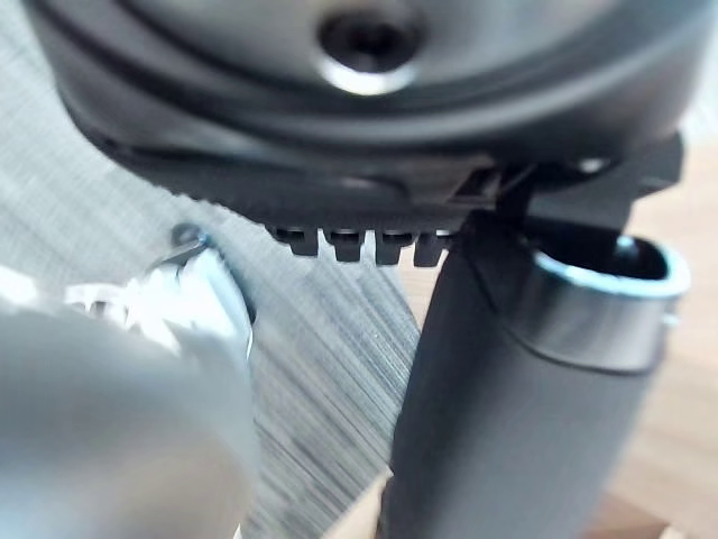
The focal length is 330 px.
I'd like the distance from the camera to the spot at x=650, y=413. 14.5 inches
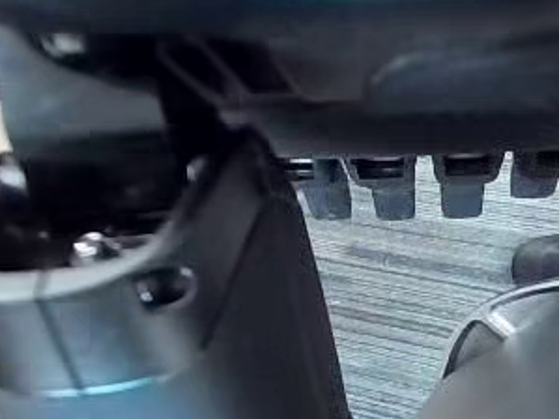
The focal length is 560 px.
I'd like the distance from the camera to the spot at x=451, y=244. 23.7 inches
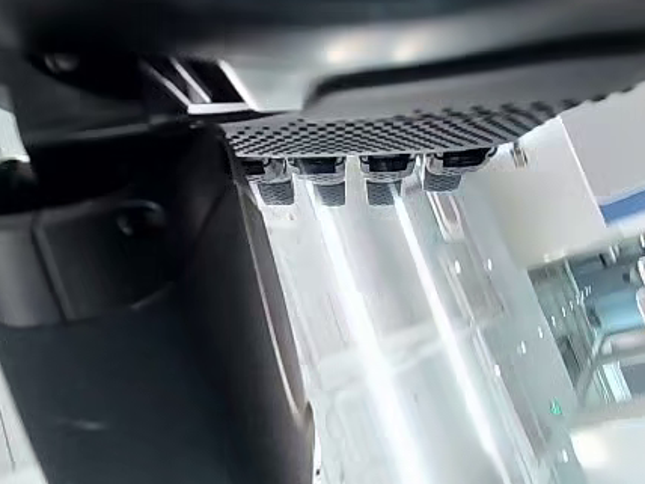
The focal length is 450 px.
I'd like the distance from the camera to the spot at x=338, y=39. 2.0 inches
